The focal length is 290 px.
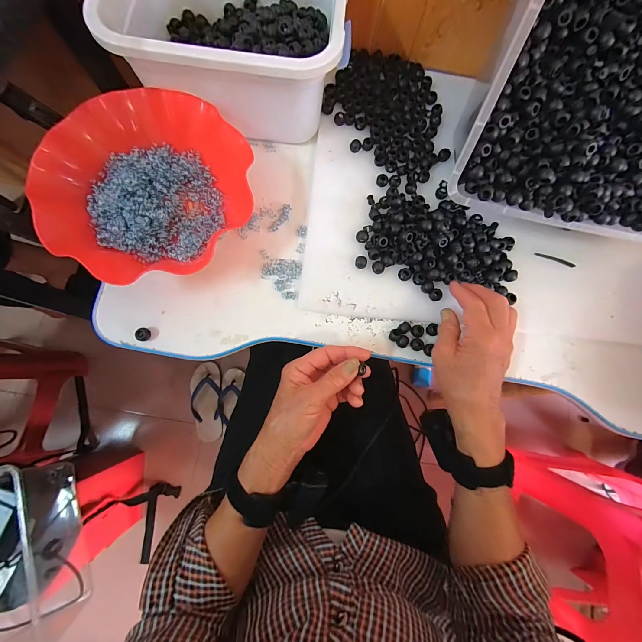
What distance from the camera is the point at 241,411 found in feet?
1.568

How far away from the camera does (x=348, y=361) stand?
0.990ft

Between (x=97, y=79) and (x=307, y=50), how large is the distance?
36.7 cm

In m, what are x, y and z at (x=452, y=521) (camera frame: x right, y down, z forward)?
(0.146, 0.221, 0.323)

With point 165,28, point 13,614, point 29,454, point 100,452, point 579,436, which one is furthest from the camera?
point 579,436

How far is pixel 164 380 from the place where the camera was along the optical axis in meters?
0.963

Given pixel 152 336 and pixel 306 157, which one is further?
pixel 306 157

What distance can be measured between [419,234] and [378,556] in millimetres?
377

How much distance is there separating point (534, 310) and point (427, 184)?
8.52 inches

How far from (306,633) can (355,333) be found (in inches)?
10.98

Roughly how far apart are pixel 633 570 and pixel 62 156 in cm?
105.4

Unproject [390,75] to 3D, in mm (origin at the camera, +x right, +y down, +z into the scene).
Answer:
(99, -348, 415)

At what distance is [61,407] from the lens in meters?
0.888

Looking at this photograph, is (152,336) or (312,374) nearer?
(312,374)

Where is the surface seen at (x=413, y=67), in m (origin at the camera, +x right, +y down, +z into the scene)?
(0.132, -0.364, 0.421)

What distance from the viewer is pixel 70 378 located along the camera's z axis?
919mm

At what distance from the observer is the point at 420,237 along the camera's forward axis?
0.348 metres

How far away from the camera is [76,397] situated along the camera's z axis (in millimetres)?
934

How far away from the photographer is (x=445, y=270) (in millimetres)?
361

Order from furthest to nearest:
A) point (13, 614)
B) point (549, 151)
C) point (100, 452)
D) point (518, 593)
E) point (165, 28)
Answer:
point (100, 452), point (13, 614), point (165, 28), point (549, 151), point (518, 593)

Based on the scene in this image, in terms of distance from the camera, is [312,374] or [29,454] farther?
[29,454]

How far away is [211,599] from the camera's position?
281 mm

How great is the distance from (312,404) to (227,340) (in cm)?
13.7
